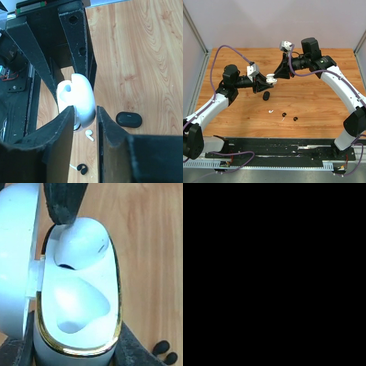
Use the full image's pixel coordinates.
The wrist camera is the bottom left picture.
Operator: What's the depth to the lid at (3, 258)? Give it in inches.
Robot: 4 in
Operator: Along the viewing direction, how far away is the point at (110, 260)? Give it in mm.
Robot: 114 mm
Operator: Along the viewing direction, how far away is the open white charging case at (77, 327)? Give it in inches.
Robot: 4 in
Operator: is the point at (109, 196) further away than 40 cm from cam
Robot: yes
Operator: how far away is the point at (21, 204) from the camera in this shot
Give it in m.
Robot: 0.10 m
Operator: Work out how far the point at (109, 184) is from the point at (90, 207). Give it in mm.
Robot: 58 mm
